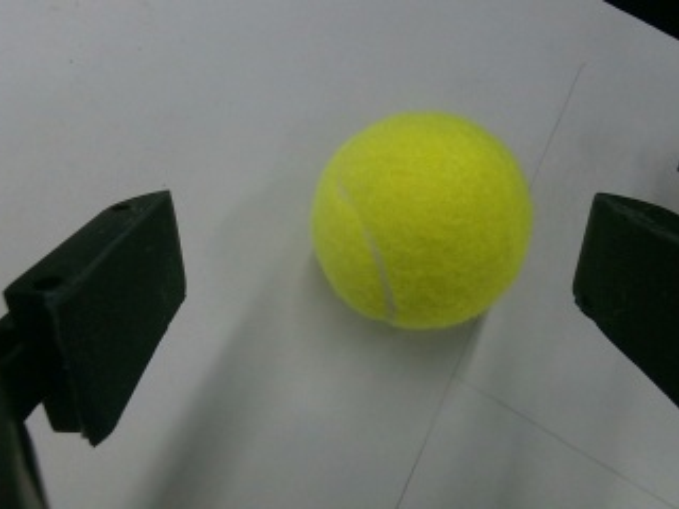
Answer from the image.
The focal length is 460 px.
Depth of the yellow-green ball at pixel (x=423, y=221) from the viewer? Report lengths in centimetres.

11.4 centimetres

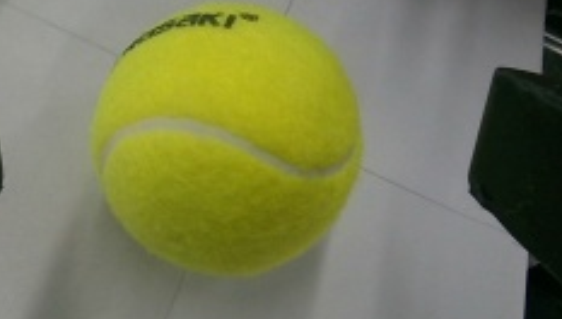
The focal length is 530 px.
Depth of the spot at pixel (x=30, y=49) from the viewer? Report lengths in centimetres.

15.8 centimetres

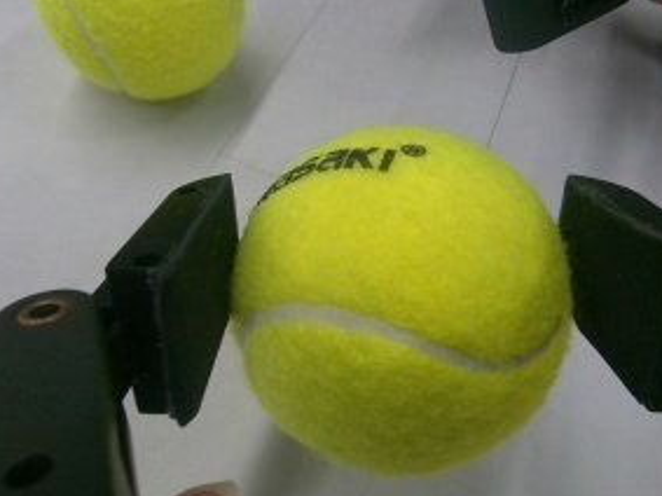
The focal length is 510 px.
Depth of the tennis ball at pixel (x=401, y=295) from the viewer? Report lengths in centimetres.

7.6 centimetres

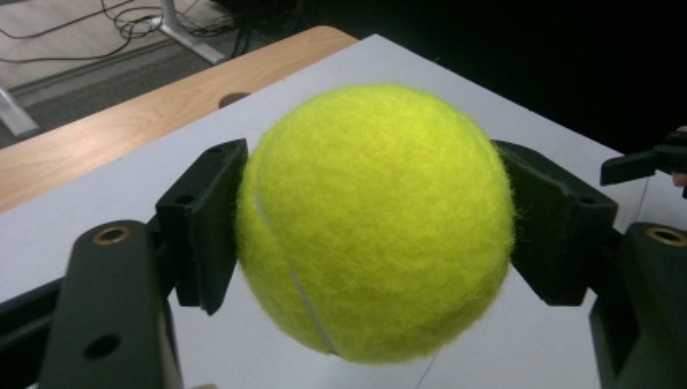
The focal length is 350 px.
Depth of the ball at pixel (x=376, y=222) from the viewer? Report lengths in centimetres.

7.1 centimetres

